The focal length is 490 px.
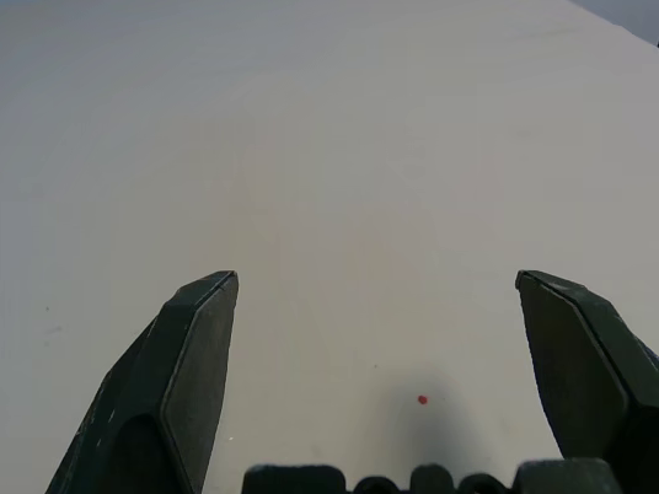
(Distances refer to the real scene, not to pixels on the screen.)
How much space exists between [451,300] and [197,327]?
0.392 feet

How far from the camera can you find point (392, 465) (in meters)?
0.14

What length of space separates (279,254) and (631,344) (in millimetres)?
158

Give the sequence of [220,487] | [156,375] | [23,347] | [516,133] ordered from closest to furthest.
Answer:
[156,375], [220,487], [23,347], [516,133]

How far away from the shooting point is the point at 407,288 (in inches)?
7.67

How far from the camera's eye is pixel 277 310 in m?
0.19

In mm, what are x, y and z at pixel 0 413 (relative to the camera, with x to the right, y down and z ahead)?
(-114, 58, 167)

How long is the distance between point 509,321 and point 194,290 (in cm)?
12.1

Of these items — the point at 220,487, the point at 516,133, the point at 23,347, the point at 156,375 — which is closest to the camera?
the point at 156,375

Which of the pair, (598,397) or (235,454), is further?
(235,454)

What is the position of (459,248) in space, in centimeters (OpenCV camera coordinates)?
(5.7, 0.1, 21.0)

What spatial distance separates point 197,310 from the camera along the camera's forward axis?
0.10m

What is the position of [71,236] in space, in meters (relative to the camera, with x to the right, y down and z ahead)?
(-0.134, -0.005, 0.253)

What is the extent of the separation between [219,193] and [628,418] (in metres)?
0.23

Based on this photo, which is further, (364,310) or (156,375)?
(364,310)

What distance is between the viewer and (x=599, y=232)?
20.9 centimetres

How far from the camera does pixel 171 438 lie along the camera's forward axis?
7.6 cm

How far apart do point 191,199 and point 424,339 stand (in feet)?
0.52

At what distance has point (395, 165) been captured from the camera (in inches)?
10.83

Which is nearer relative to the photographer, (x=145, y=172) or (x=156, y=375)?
(x=156, y=375)

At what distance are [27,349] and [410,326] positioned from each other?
0.491ft

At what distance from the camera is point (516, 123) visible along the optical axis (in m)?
0.30

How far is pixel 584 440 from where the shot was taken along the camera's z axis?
8.8 centimetres
